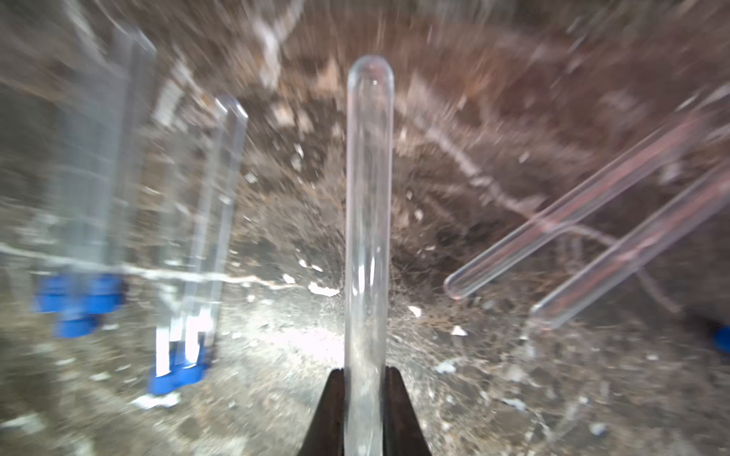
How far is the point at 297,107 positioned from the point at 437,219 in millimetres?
106

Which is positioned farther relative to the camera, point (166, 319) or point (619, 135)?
point (166, 319)

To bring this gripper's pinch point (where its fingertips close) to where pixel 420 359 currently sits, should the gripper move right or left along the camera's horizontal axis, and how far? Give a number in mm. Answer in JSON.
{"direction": "right", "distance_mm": 36}

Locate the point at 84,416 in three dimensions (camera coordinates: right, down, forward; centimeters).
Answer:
(-19.3, 11.8, 17.7)

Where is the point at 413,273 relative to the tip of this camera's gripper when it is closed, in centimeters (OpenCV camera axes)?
(3.2, -2.8, 6.1)

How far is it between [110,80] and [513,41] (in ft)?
0.81

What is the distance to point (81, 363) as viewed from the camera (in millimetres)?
175

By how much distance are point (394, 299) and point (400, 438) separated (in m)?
0.10

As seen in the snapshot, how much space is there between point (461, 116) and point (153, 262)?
0.21 m

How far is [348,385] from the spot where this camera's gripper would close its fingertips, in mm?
7

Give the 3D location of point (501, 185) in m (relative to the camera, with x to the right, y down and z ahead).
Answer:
(0.082, -0.027, 0.150)

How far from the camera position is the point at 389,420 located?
2.65 inches

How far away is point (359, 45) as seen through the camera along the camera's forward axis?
0.15 meters

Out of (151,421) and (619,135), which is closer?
(619,135)

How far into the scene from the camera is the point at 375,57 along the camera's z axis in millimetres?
150

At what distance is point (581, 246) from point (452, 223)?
0.245 feet

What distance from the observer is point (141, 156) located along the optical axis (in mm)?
164

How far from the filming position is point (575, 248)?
5.87 inches

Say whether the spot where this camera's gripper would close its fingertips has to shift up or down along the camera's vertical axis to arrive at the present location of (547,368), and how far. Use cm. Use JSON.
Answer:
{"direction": "down", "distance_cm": 2.4}

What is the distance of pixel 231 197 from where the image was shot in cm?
16.2

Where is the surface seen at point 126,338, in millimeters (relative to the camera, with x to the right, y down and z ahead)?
(-159, 66, 172)

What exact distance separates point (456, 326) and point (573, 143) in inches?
4.73

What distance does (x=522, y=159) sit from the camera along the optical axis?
0.15 metres

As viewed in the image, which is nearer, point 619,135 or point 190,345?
point 619,135

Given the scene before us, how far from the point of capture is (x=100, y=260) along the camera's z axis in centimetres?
16.9
